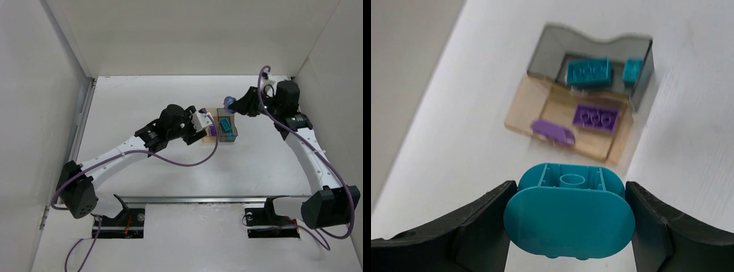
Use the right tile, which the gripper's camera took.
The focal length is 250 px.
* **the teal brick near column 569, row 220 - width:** 0.06 m
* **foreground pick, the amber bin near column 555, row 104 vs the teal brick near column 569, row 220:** the teal brick
